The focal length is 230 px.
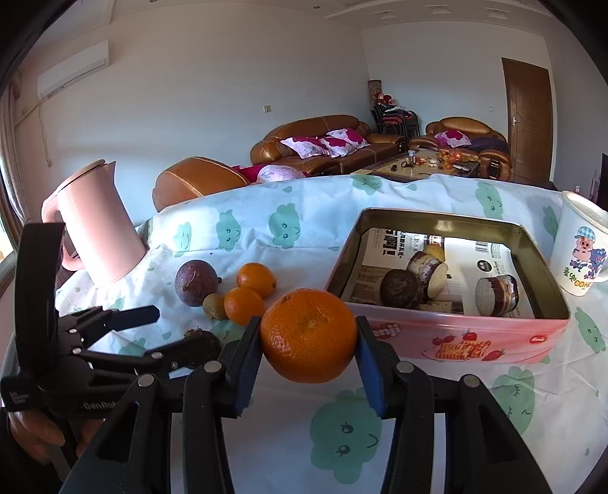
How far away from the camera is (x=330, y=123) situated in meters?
2.82

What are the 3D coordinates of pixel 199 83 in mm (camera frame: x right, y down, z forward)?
(-1118, -1863, 1720)

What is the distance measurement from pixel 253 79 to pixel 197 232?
9.138ft

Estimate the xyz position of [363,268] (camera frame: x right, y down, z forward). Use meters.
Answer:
(0.060, 0.007, 0.243)

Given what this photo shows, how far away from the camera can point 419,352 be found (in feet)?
0.47

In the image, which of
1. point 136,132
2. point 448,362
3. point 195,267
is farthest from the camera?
point 136,132

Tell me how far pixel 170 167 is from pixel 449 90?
13.711 feet

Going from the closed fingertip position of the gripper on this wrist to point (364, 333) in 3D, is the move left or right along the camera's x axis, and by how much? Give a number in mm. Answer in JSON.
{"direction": "right", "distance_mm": 24}

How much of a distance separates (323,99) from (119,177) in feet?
9.55

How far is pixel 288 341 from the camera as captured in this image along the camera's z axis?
92 millimetres

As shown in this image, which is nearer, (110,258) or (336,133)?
(110,258)

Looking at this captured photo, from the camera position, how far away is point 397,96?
325.7 centimetres

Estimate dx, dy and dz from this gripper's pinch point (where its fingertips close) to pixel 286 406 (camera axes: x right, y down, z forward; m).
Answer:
(-0.015, 0.062, 0.008)

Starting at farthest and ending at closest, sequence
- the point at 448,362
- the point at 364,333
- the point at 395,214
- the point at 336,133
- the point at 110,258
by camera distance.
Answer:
the point at 336,133 → the point at 110,258 → the point at 395,214 → the point at 448,362 → the point at 364,333

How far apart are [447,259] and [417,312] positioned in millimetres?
137

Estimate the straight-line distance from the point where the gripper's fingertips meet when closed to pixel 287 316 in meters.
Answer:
0.04

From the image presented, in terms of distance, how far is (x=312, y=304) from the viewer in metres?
0.10

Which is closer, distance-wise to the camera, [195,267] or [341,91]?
[195,267]

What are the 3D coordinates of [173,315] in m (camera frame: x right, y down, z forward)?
(-0.150, 0.061, 0.229)

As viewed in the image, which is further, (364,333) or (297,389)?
(297,389)

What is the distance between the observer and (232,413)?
59 mm

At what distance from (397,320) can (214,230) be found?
0.30m

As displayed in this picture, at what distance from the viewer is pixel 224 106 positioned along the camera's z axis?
2028 mm

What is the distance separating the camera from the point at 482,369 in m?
0.12

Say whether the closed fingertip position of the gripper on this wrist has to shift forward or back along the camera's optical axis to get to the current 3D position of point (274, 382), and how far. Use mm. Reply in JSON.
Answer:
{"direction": "forward", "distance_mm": 25}

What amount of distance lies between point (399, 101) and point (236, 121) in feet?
10.02

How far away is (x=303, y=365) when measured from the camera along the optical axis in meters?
0.09
